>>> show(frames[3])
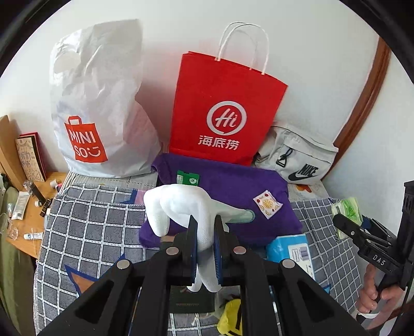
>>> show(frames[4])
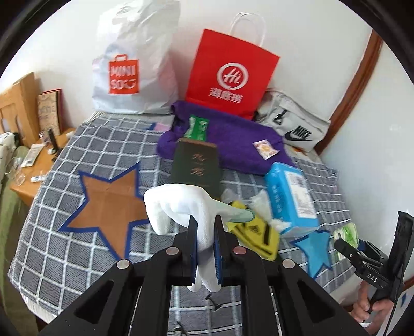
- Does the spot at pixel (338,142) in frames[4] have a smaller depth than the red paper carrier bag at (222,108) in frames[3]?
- No
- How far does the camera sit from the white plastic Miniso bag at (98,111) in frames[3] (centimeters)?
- 18.4 cm
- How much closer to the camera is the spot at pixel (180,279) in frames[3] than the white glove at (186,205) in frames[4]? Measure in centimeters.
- 5.1 cm
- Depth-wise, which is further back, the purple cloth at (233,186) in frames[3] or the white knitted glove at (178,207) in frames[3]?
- The purple cloth
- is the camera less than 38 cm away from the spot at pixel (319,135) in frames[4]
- No
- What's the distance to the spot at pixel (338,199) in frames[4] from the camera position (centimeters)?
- 43.7 cm
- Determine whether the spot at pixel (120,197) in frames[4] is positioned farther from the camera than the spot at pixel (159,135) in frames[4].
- No
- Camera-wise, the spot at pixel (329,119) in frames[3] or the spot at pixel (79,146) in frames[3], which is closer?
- The spot at pixel (79,146) in frames[3]
